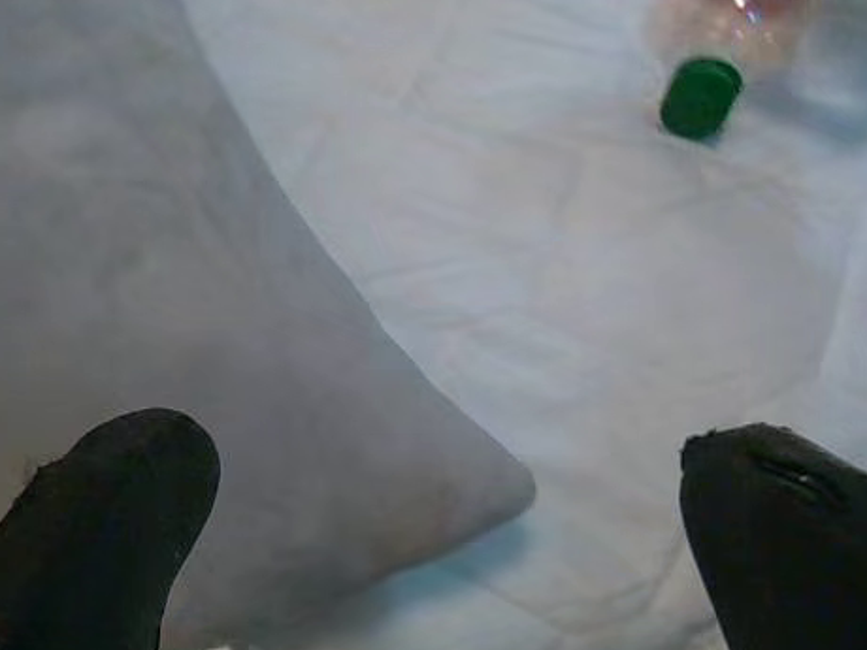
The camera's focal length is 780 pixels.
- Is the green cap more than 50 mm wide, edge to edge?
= no
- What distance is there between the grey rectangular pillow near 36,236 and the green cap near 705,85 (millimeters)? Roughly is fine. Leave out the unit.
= 280
